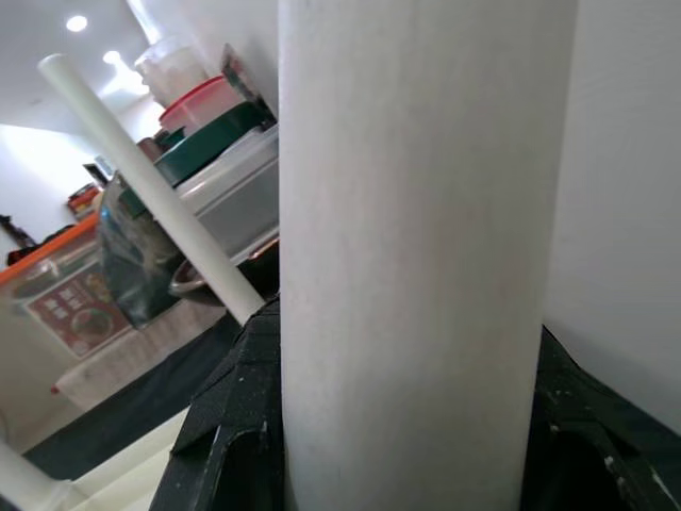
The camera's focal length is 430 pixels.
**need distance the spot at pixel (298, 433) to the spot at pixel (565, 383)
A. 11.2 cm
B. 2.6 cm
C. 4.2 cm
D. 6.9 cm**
C. 4.2 cm

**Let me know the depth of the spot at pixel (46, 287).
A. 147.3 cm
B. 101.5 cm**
B. 101.5 cm

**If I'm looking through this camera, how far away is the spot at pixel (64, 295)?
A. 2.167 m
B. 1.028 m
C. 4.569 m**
B. 1.028 m

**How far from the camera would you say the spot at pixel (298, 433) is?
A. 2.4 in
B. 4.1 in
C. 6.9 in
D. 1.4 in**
A. 2.4 in

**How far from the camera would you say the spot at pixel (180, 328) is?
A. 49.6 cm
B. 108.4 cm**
B. 108.4 cm

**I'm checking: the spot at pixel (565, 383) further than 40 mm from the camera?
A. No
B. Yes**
B. Yes

